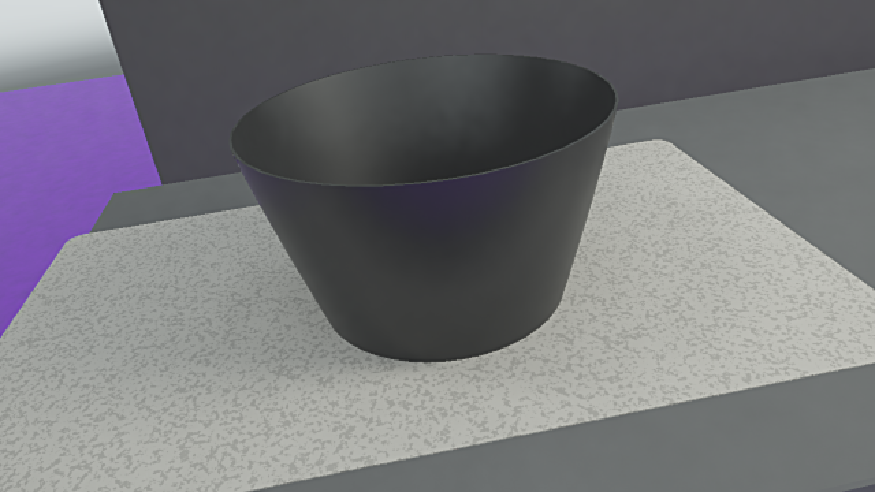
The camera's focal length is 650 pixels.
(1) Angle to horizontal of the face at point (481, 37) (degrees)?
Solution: 90°
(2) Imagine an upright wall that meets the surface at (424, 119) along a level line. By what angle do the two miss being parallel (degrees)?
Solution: 13°
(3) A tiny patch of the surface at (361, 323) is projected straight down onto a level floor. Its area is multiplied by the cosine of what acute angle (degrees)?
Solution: 75°
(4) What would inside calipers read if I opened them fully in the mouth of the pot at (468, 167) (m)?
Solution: 0.24 m
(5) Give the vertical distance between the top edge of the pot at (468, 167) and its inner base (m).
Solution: 0.13 m
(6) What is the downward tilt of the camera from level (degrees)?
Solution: 30°
